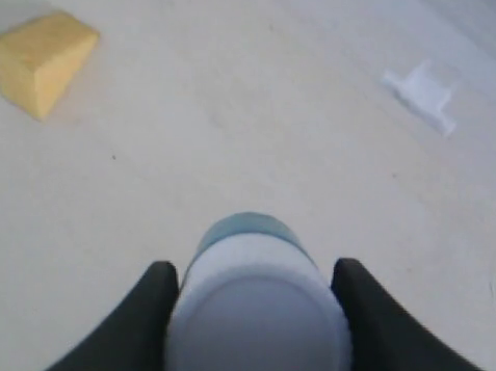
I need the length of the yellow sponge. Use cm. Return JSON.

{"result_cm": 7.1}

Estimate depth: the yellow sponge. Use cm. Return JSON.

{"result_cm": 31.9}

